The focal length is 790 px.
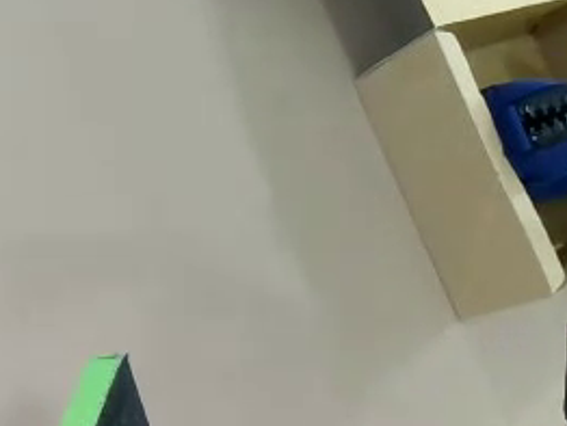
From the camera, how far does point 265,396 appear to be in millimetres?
431

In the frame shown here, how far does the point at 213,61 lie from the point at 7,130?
0.14 meters

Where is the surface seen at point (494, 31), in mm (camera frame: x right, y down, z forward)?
(164, -140, 583)

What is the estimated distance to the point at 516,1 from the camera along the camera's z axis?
1.722ft

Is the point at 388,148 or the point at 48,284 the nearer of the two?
the point at 48,284

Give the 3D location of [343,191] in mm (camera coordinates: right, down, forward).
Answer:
(38, -14, 504)

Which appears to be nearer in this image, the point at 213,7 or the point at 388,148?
the point at 213,7

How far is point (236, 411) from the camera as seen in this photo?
0.42 metres

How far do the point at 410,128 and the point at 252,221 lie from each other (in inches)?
5.05

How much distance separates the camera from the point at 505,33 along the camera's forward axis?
23.80 inches

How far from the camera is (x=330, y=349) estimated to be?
465mm

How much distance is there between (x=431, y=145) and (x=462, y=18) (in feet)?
0.28

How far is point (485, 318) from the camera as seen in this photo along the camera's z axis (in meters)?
0.55

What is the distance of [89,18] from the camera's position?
1.421 feet

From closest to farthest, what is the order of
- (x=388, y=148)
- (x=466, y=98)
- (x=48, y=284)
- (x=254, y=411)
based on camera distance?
(x=48, y=284)
(x=254, y=411)
(x=466, y=98)
(x=388, y=148)

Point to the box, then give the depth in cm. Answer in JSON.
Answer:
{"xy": [459, 180], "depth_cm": 49.0}

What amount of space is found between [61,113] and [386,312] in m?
0.23

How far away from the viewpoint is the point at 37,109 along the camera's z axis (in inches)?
15.79
